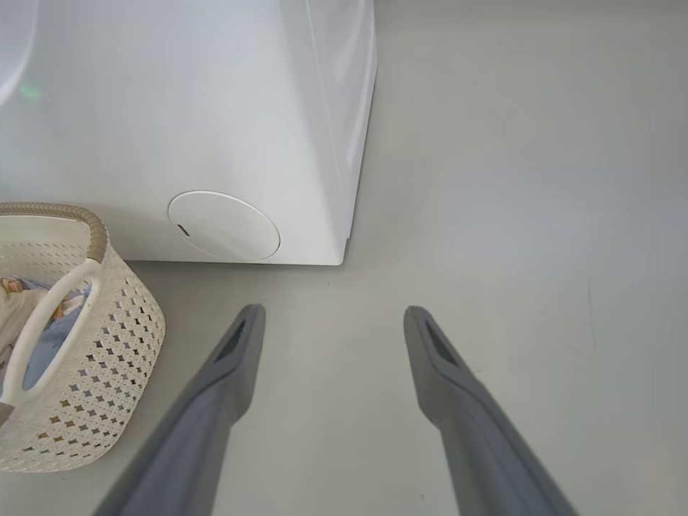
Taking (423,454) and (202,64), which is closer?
(202,64)

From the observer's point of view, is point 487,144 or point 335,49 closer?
point 335,49

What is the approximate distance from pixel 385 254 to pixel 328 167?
12.8cm

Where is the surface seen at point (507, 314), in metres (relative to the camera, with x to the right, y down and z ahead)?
(0.134, 0.047, 0.299)

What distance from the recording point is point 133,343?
0.296 meters

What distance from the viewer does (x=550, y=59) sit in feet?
1.620

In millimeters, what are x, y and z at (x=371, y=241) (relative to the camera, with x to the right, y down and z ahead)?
(28, -17, 365)

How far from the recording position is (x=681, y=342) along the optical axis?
264 millimetres

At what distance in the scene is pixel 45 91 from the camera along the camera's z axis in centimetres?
20.8

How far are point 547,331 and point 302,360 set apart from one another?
199 millimetres

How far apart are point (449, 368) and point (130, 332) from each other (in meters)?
0.299

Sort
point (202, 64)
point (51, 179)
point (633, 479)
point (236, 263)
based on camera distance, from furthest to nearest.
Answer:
1. point (236, 263)
2. point (51, 179)
3. point (633, 479)
4. point (202, 64)

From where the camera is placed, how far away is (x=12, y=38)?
189 mm

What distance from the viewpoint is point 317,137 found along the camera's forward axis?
22.9 cm

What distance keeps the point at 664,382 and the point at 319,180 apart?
27.8 centimetres

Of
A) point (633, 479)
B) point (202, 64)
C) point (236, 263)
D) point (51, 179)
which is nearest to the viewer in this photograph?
point (202, 64)

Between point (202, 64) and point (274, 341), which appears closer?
point (202, 64)

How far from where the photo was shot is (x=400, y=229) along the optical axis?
0.369 meters

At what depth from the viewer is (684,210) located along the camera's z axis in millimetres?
325

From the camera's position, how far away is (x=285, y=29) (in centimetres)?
16.9

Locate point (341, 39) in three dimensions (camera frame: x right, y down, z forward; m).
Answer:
(-0.002, -0.177, 0.284)

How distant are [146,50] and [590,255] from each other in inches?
14.27

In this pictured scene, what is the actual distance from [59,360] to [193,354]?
0.398ft
